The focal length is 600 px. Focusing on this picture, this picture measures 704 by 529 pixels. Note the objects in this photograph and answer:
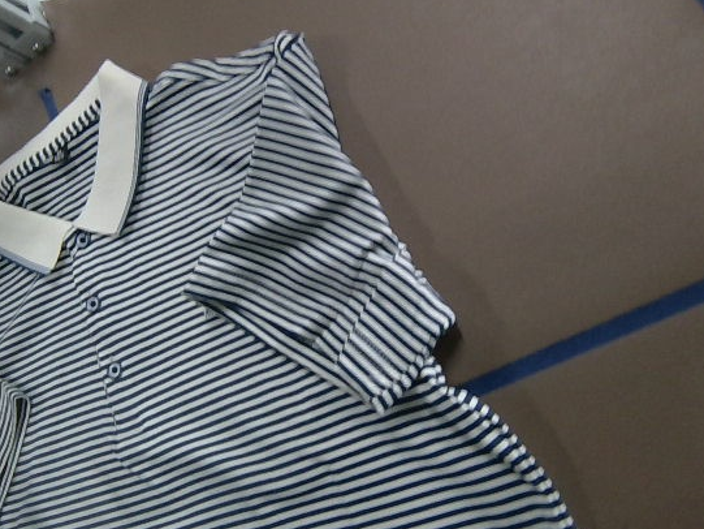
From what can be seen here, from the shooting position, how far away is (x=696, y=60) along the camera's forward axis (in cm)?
29.6

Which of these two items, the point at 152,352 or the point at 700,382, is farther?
the point at 152,352

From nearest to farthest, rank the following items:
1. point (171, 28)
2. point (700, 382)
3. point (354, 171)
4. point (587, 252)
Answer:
point (700, 382) → point (587, 252) → point (354, 171) → point (171, 28)

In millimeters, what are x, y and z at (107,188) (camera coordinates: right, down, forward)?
(-174, -54, 424)

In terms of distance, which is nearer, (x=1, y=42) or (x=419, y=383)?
(x=419, y=383)

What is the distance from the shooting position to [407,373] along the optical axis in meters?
0.30

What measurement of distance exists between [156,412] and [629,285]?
28.7cm

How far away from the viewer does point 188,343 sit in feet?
1.26

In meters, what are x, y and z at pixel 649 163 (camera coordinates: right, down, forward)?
(0.144, -0.049, 0.297)

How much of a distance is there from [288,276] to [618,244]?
0.18 m

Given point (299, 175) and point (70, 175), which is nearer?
point (299, 175)

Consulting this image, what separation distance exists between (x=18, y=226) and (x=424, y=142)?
31.6 cm

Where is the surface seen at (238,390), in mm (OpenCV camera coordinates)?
(-69, 77, 364)

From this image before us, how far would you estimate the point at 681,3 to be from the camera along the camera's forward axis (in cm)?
30.2

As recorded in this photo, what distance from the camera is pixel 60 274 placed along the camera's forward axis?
1.431 ft

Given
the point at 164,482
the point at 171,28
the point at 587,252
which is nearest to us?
the point at 587,252

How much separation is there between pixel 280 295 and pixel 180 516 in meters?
0.15

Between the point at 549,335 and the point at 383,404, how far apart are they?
9.0cm

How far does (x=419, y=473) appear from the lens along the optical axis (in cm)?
31.4

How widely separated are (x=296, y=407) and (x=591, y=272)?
0.577 ft

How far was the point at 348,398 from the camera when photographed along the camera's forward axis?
0.34 meters

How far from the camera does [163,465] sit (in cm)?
37.6

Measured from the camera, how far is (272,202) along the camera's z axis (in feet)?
1.20
